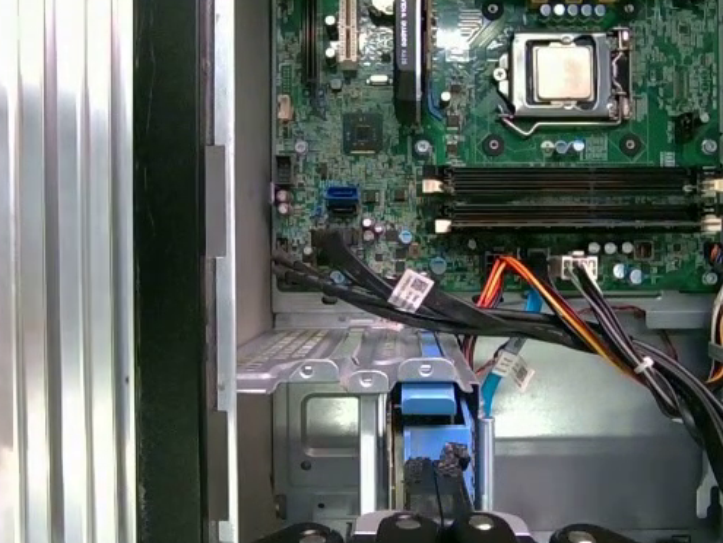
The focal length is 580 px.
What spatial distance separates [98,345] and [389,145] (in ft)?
0.673

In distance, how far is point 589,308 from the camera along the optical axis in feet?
0.884

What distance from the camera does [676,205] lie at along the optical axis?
0.973ft

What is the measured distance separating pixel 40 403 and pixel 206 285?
248 millimetres

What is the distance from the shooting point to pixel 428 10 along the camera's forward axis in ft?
0.794

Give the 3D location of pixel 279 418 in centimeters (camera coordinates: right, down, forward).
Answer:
(-4.6, 8.3, 33.5)

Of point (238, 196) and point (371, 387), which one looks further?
point (238, 196)

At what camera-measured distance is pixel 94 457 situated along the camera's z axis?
35.0 cm

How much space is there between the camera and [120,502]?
1.147ft

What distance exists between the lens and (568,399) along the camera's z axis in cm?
32.8

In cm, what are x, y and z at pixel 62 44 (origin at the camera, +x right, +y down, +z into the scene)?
(-17.5, -13.3, 34.3)

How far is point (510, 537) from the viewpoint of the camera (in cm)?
10.6

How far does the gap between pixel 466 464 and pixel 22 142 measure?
318 mm

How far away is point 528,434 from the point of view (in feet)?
1.082

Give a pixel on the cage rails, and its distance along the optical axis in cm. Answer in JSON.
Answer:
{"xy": [324, 370], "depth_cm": 17.7}

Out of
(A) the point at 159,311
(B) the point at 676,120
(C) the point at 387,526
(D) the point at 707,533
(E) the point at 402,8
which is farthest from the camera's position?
(D) the point at 707,533

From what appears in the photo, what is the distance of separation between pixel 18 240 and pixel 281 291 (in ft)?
0.535

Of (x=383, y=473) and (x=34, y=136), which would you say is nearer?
(x=383, y=473)
